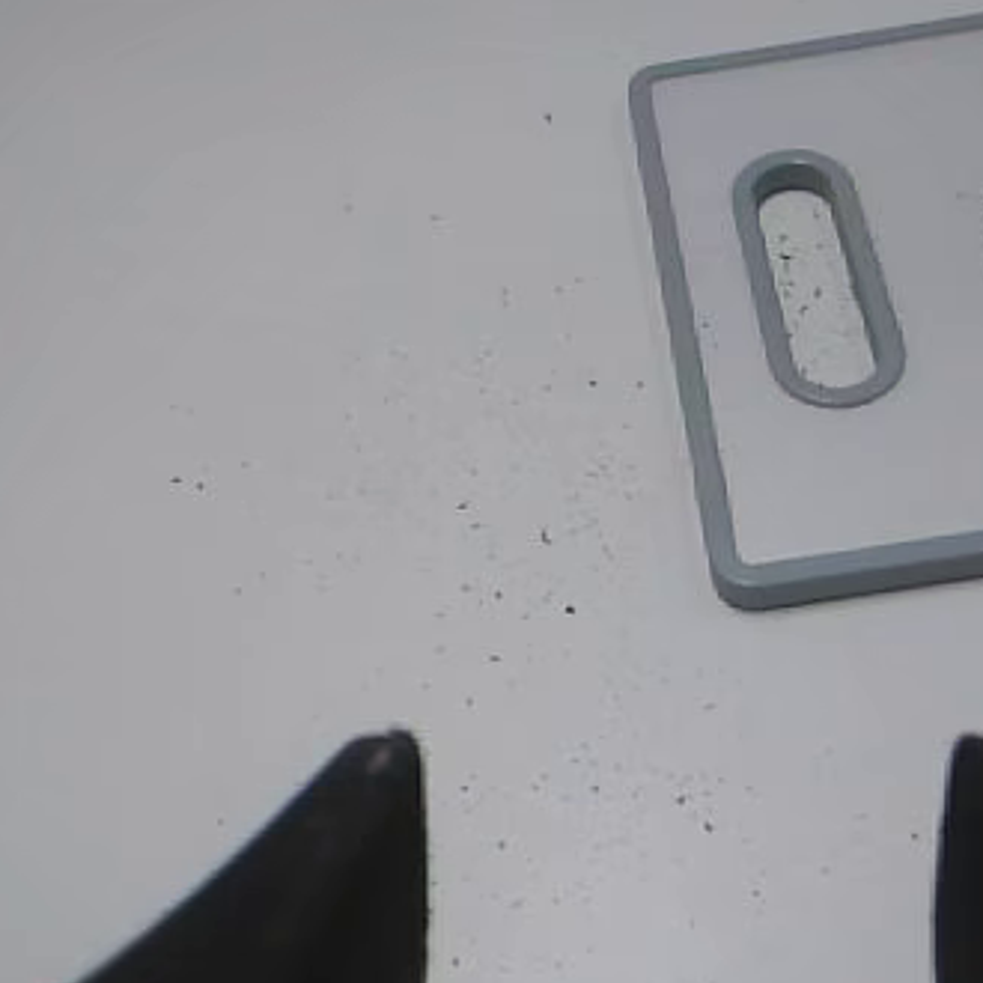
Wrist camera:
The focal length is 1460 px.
**How far would the fingers have to move in a straight line to touch the board seen at (945,457)? Measure in inches. Just the number.**
12.3

